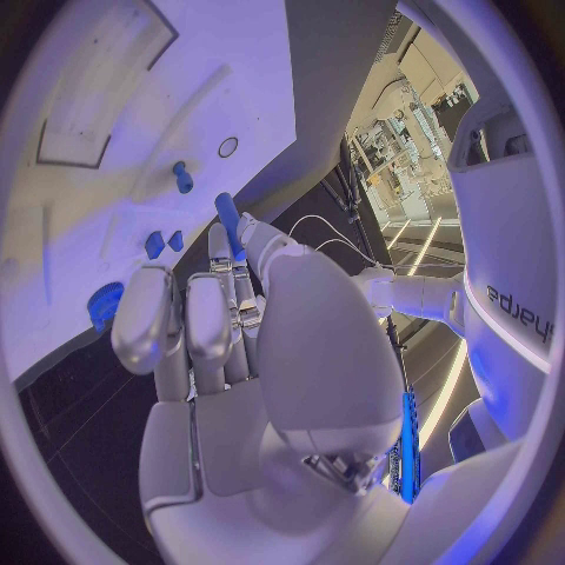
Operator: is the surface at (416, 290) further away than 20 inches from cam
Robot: no
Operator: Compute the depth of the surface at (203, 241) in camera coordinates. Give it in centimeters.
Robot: Roughly 31.2 centimeters.
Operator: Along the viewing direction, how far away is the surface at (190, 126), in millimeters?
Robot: 85 millimeters or so.
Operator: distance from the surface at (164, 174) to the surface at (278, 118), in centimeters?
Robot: approx 13.0 centimeters
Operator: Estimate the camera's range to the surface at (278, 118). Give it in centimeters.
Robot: The camera is 14.4 centimeters from the surface at (278, 118).
